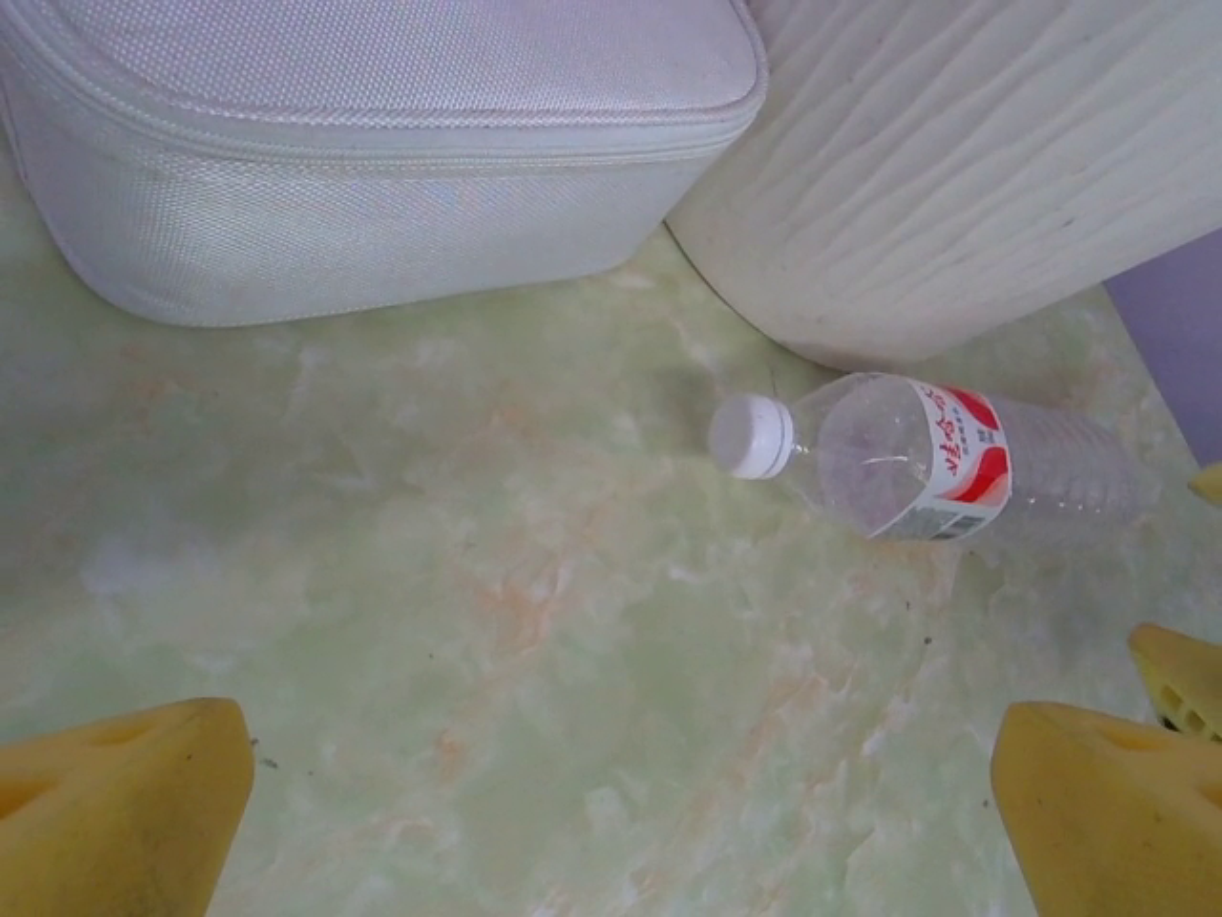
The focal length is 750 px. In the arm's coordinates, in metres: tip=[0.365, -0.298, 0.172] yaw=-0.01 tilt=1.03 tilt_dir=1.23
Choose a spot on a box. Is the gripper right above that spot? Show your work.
Box: pixel (382, 153)
Going straight down, the gripper lands at: (372, 752)
Offset right in the image: about -0.035 m
Offset up in the image: about 0.134 m
Image right, in the arm's axes = (cos(yaw), sin(yaw)) = (cos(-0.01), sin(-0.01)) = (1.000, -0.010)
Image up, in the arm's axes = (-sin(yaw), cos(yaw)) = (0.010, 1.000)
Move = offset right * image right + offset up * image up = -0.035 * (1.000, -0.010) + 0.134 * (0.010, 1.000) = (-0.034, 0.134) m
New position = tip + move = (0.365, -0.298) + (-0.034, 0.134) = (0.331, -0.164) m
Length of the move = sqrt((-0.034)^2 + 0.134^2) = 0.138 m
Lined up (within 0.02 m)? 0.138 >= 0.02, so no
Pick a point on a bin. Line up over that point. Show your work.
Bin: pixel (955, 172)
Going straight down, the gripper lands at: (372, 752)
Offset right in the image: about 0.143 m
Offset up in the image: about 0.183 m
Image right, in the arm's axes = (cos(yaw), sin(yaw)) = (cos(-0.01), sin(-0.01)) = (1.000, -0.010)
Image up, in the arm's axes = (-sin(yaw), cos(yaw)) = (0.010, 1.000)
Move = offset right * image right + offset up * image up = 0.143 * (1.000, -0.010) + 0.183 * (0.010, 1.000) = (0.145, 0.182) m
New position = tip + move = (0.365, -0.298) + (0.145, 0.182) = (0.510, -0.116) m
Length of the move = sqrt(0.145^2 + 0.182^2) = 0.233 m
Lined up to begin with (within 0.02 m)? 0.233 >= 0.02, so no
